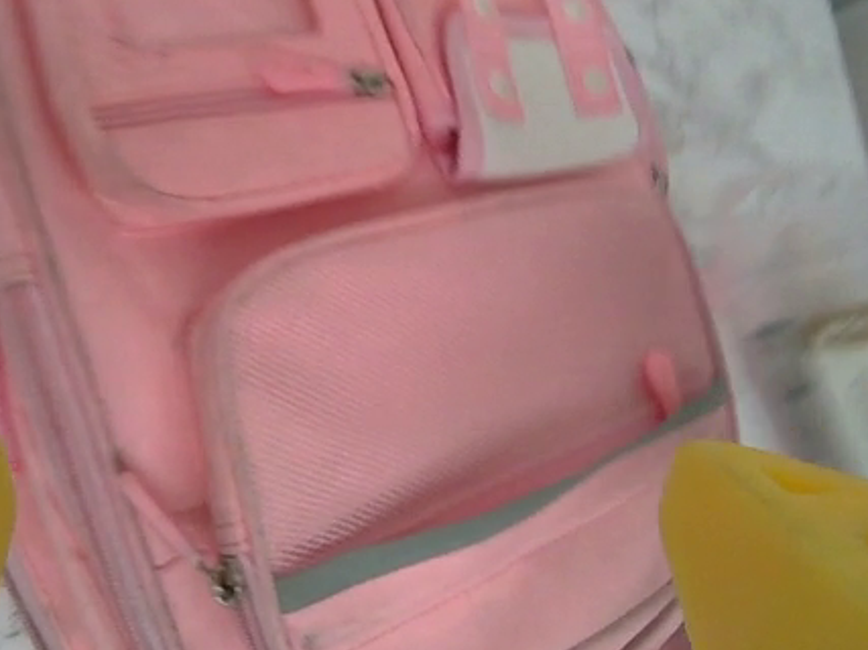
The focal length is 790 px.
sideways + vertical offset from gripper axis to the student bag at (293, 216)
left by 15 mm / down by 43 mm
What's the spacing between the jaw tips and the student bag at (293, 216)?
156 mm
